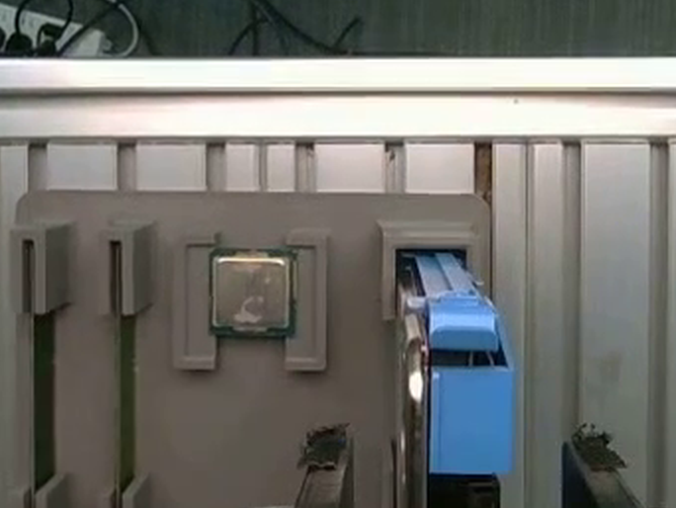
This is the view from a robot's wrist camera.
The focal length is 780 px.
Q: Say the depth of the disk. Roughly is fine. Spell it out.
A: Nineteen centimetres
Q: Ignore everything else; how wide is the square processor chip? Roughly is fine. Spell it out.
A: Four centimetres
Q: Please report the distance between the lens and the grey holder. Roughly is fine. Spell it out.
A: Thirty-four centimetres
